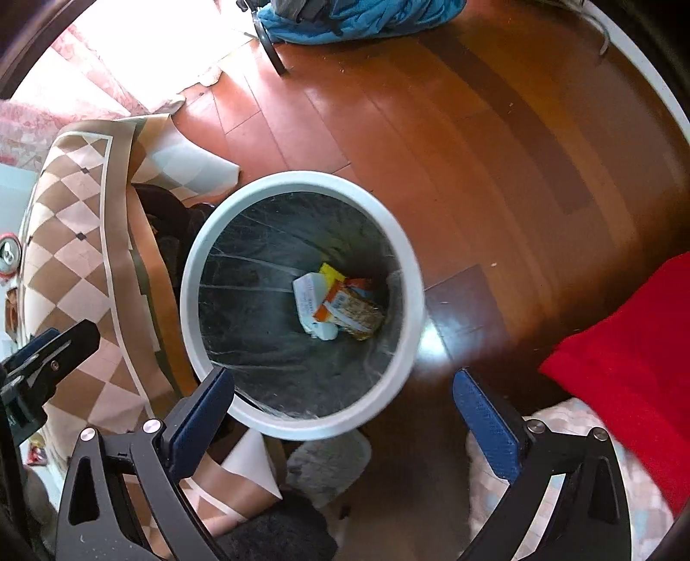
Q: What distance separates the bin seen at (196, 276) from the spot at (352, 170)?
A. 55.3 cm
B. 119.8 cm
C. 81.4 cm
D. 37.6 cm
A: D.
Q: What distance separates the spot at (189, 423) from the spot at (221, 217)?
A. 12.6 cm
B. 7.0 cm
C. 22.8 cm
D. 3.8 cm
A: C.
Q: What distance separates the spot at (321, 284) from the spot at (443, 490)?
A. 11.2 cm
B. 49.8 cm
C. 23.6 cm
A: B.
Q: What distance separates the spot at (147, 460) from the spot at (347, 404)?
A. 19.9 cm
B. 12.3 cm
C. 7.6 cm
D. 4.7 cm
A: A.
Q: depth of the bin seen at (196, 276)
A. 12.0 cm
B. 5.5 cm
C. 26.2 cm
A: C.
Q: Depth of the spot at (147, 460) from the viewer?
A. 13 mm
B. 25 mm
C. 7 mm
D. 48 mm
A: D.
